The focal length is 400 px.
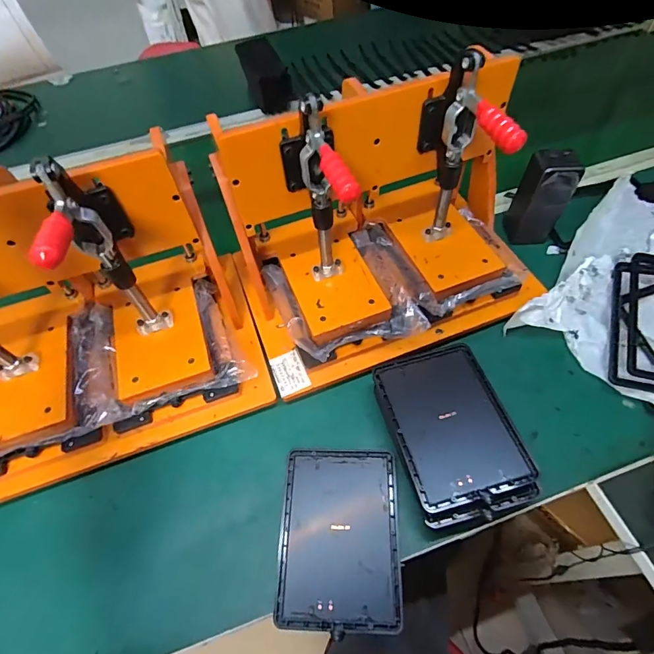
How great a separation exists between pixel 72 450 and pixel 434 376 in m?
0.418

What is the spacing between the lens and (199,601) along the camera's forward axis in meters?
0.484

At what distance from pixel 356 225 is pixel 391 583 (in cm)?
43.8

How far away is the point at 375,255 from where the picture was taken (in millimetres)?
550

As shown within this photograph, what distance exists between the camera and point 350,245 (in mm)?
549

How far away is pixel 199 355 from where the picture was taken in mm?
466

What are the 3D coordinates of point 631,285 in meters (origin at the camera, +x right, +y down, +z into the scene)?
(0.378, -0.051, 0.500)

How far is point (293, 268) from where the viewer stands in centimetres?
53.5

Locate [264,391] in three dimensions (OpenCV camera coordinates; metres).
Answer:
(-0.075, 0.078, 0.487)

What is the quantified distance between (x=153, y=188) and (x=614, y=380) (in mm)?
548

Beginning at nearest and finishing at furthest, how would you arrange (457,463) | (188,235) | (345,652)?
(457,463)
(188,235)
(345,652)

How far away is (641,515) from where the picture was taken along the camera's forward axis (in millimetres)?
391

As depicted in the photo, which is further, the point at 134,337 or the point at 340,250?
the point at 340,250

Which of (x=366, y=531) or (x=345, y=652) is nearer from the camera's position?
(x=366, y=531)

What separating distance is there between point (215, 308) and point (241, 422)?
0.497 ft

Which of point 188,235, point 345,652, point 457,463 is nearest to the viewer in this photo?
point 457,463

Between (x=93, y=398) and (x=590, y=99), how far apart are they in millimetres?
1352

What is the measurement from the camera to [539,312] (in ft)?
1.661

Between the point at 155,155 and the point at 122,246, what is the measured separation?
0.347 feet

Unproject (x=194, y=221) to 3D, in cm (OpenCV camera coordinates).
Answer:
(-14.9, -11.9, 45.2)

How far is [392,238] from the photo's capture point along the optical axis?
0.556m

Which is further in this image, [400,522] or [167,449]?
[167,449]

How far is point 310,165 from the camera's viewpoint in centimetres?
38.6
